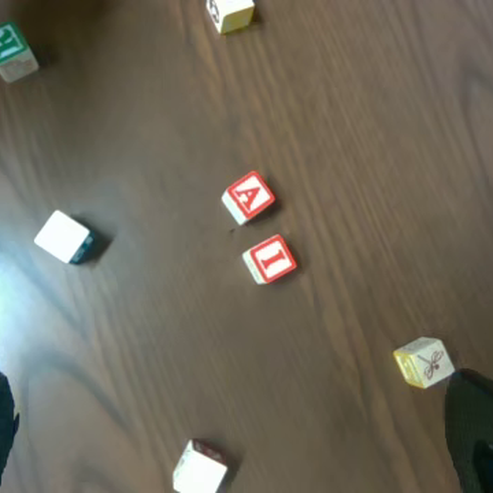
If a strip of tape covers one side edge of the picture far enough to hide the block near 422,356 but not the cube near 270,260, which edge is it on: right or left? Right
Dragging a cursor across the photo from the left edge to the right edge, which would it pass first, the cube near 270,260 or the block near 422,356? The cube
